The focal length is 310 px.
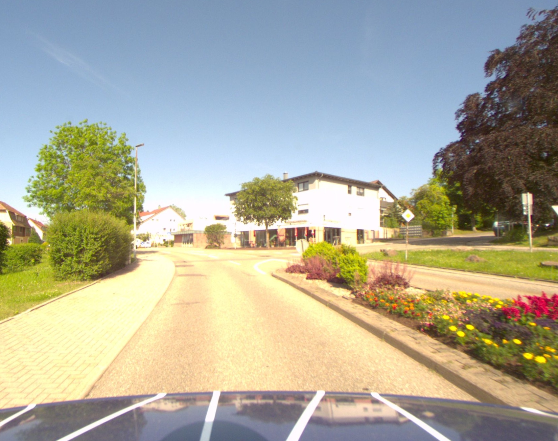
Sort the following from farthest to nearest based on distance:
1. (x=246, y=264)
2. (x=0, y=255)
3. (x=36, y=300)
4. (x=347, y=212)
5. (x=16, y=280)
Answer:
(x=347, y=212)
(x=246, y=264)
(x=0, y=255)
(x=16, y=280)
(x=36, y=300)

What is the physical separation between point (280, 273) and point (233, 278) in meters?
1.79

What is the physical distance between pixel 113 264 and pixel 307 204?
31.9 meters

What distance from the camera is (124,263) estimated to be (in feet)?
40.6

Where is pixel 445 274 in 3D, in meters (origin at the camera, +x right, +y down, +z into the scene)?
(6.07, 2.09, 13.14)

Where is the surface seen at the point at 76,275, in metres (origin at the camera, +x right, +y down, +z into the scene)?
(-5.81, 1.56, 7.78)

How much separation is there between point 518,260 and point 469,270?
3307 millimetres

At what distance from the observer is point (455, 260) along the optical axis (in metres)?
15.9

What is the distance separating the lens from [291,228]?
5176cm

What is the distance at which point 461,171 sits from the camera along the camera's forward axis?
28495 mm

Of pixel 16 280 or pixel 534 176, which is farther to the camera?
pixel 534 176

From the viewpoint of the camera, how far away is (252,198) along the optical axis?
34473 mm

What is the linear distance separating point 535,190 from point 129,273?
89.5 feet

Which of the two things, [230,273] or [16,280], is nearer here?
[16,280]

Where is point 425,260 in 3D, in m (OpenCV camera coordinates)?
(6.77, 1.96, 16.55)

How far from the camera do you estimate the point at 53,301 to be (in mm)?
5956

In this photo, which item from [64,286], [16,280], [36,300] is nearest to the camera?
[36,300]

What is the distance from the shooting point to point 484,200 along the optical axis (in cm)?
2913

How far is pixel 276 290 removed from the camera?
8855mm

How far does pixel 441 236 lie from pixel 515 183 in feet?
74.1

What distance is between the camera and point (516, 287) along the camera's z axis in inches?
415

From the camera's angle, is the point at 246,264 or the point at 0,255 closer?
the point at 0,255

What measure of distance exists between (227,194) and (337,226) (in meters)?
20.2
